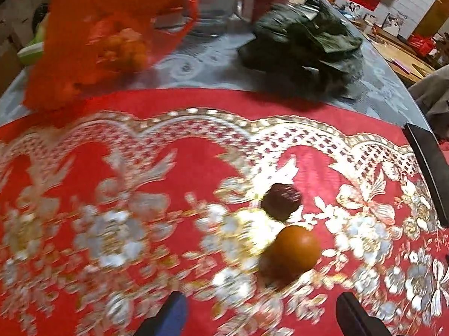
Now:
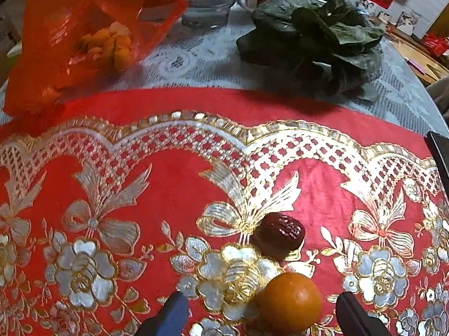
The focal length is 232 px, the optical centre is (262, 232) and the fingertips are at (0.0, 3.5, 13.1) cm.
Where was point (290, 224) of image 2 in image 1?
[291, 191]
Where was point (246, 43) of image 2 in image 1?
[246, 51]
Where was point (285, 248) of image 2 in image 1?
[287, 212]
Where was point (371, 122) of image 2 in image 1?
[354, 117]
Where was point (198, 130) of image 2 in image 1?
[212, 123]
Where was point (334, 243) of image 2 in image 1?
[327, 209]
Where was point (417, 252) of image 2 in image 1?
[398, 220]
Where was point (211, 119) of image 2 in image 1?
[222, 114]
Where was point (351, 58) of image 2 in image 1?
[335, 63]
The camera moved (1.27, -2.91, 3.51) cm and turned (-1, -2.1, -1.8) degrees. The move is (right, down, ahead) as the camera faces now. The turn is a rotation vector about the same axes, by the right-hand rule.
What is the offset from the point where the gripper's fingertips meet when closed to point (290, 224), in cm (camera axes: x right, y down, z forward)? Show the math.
In image 1: (291, 191)
Lens distortion: small
With the camera's turn undone = (291, 191) rotated by (1, 2.1, 1.8) degrees = (301, 188)
Parallax in y = 188 - 224 = -36 px
Pixels from centre = 188 - 232 = -44 px
Depth = (focal length * move down - pixels from centre * move ahead) / parallax = (232 * (-2.91) - (-44) * 3.51) / (-36) = (-675.12 - (-154.44)) / (-36) = -520.68 / (-36) = 14.5 cm
Right of the camera = (x - centre x) * depth / focal length = (290 - 262) * 14.5 / 232 = 1.8 cm
Down from the camera = (y - centre y) * depth / focal length = (224 - 232) * 14.5 / 232 = -0.5 cm
Offset = (right, down, depth) - fingertips = (1.8, -0.5, 14.5) - (0.0, 3.5, 13.1) = (1.8, -4.0, 1.4) cm
Between the fingers? no
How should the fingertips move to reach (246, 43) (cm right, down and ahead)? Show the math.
In image 1: (246, 51)
Lens distortion: too large to triangulate
Estimated depth ~ 19.8 cm
Right of the camera ~ -1.8 cm
Down from the camera ~ -21.6 cm
Offset = (right, down, depth) - fingertips = (-1.8, -21.6, 19.8) - (0.0, 3.5, 13.1) = (-1.8, -25.1, 6.7) cm
Between the fingers? no
